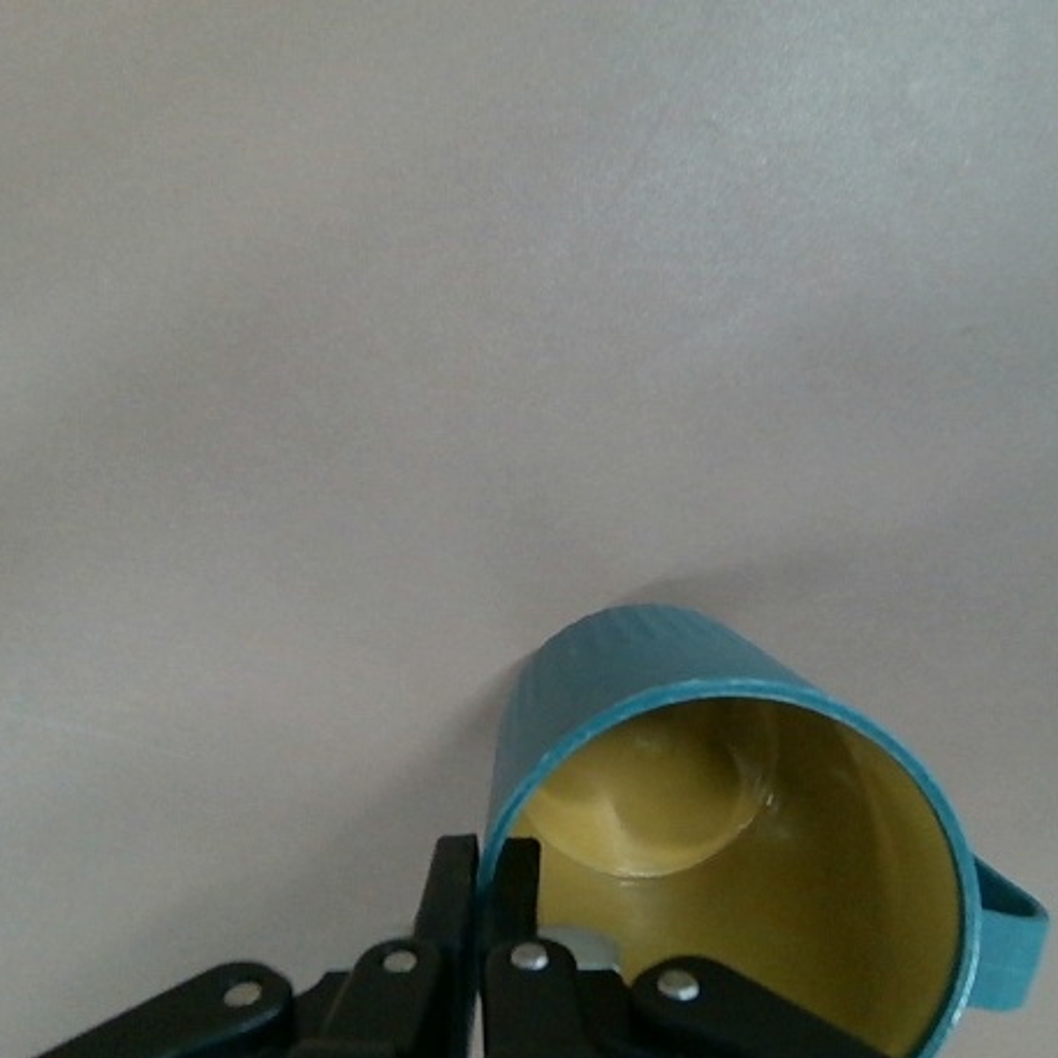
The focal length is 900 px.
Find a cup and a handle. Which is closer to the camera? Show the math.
Cup: at (721, 811), depth ≈ 22.6 cm
Handle: at (1015, 920), depth ≈ 16.1 cm
Comparison: 16.1 < 22.6
Closer to the camera: handle
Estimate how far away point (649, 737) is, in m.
0.228
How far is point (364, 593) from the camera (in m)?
0.262
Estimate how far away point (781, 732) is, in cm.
21.8
